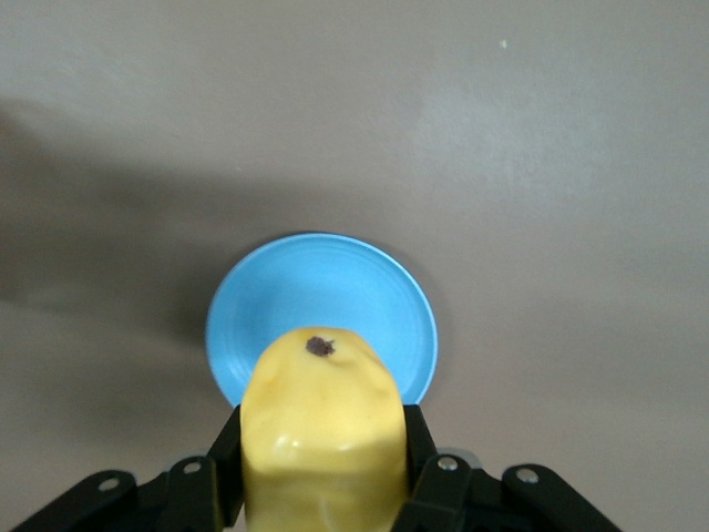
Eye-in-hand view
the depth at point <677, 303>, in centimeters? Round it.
37 centimeters.
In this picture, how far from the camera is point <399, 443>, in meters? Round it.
0.12 meters.
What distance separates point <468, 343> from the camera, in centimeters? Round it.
39 centimeters.
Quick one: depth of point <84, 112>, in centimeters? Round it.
35 centimeters.
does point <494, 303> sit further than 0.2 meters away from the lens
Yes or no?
Yes.
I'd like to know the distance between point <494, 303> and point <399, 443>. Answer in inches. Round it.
11 inches.
